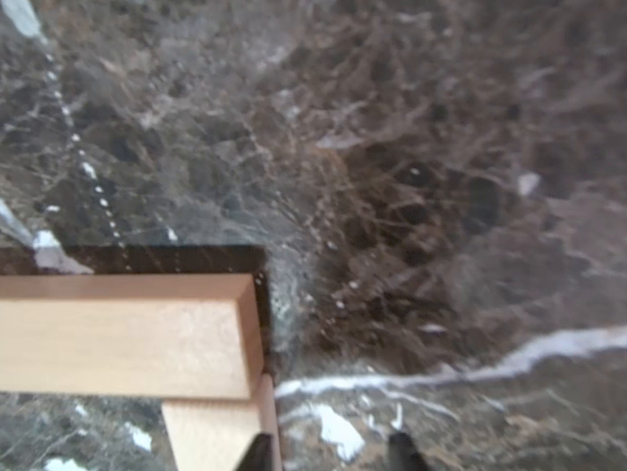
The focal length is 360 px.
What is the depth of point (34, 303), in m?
0.093
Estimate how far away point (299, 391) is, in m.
0.115
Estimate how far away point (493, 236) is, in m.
0.090
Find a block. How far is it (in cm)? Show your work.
Position in the image: (162, 336)
Opposite edges: (90, 276), (90, 394)
Size in pixels = 394 − 276 = 118 px
True size ≈ 3.1 cm
Distance from the camera = focal length × true size ÷ size in pixels = 360 × 3.1 ÷ 118 = 9.5 cm
